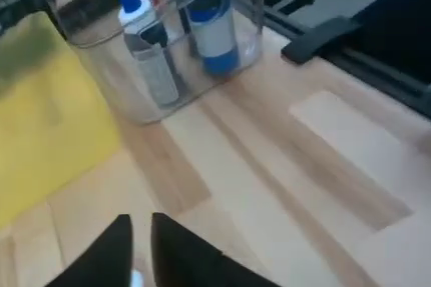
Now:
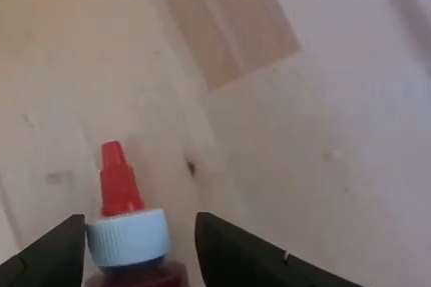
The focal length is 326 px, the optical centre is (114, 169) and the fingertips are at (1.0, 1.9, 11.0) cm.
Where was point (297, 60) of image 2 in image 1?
[210, 201]
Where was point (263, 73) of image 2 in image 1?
[194, 208]
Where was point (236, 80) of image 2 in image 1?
[182, 213]
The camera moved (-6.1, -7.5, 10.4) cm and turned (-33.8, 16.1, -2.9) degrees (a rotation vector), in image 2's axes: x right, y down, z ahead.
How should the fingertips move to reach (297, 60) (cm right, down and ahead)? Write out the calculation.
In image 1: (210, 201)
Lens distortion: small
Without the rotation = (210, 201) rotated by (33.8, -16.1, 2.9) degrees = (122, -1)
Disparity in x = 122 − 297 = -175 px
Pixels from centre = 122 − 114 = 8 px
Depth = (focal length × move right − pixels from centre × move ahead) ÷ disparity = (326 × (-6.1) − 8 × 10.4) ÷ (-175) = (-1988.6 − 83.2) ÷ (-175) = -2071.8 ÷ (-175) = 11.8 cm
Right of the camera = (x − centre x) × depth ÷ focal length = (297 − 114) × 11.8 ÷ 326 = 6.6 cm
Down from the camera = (y − centre y) × depth ÷ focal length = (60 − 169) × 11.8 ÷ 326 = -3.9 cm
From the fingertips = (right, down, depth) − fingertips = (6.6, -3.9, 11.8) − (1.0, 1.9, 11.0) = (5.6, -5.8, 0.8) cm
Between the fingers? no
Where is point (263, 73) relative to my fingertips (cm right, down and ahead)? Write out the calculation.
In image 1: (194, 208)
Lens distortion: small
Without the rotation = (194, 208) rotated by (33.8, -16.1, 2.9) degrees = (105, 6)
Disparity in x = 105 − 263 = -158 px
Pixels from centre = 105 − 114 = -9 px
Depth = (focal length × move right − pixels from centre × move ahead) ÷ disparity = (326 × (-6.1) − (-9) × 10.4) ÷ (-158) = (-1988.6 − (-93.6)) ÷ (-158) = -1895 ÷ (-158) = 12.0 cm
Right of the camera = (x − centre x) × depth ÷ focal length = (263 − 114) × 12.0 ÷ 326 = 5.5 cm
Down from the camera = (y − centre y) × depth ÷ focal length = (73 − 169) × 12.0 ÷ 326 = -3.5 cm
From the fingertips = (right, down, depth) − fingertips = (5.5, -3.5, 12.0) − (1.0, 1.9, 11.0) = (4.5, -5.4, 1.0) cm
Between the fingers? no
